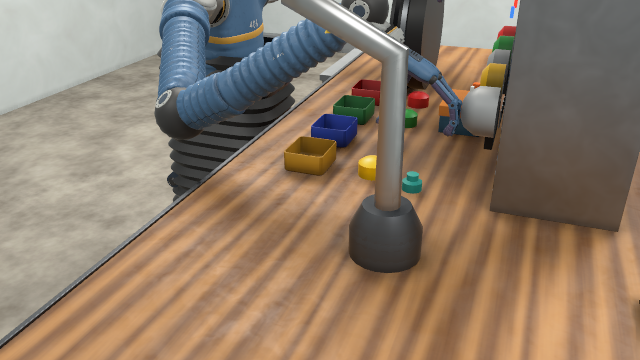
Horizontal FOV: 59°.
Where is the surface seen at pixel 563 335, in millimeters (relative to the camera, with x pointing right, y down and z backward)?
(327, 209, -766)

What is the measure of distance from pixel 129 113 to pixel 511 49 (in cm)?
334.5

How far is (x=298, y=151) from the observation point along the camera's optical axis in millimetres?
1292

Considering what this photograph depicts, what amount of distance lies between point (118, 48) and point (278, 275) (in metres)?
4.76

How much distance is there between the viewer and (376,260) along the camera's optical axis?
0.89 m

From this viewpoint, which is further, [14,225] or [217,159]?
[14,225]

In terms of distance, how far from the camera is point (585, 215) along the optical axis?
1.01 meters

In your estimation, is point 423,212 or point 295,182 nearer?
point 423,212

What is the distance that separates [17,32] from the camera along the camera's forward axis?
4.09m

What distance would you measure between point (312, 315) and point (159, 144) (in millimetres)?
2964

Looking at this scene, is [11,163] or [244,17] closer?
[244,17]

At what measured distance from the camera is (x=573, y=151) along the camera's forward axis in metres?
0.97

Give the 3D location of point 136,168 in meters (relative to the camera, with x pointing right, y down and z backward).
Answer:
(-1.047, -0.066, -3.250)

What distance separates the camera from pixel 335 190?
1.15 metres

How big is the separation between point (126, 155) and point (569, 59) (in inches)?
116.16

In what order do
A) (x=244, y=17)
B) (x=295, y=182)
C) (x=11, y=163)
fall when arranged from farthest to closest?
(x=11, y=163) > (x=244, y=17) > (x=295, y=182)

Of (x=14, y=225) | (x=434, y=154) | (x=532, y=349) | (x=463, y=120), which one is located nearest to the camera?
(x=532, y=349)

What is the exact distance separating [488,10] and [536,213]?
14.968 feet

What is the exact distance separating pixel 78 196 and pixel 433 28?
6.833ft

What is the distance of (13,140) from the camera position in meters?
3.63

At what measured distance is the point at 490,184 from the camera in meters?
1.17

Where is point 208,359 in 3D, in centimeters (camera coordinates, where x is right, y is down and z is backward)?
(-14.3, 23.0, -72.9)

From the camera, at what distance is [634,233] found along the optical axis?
99.7cm
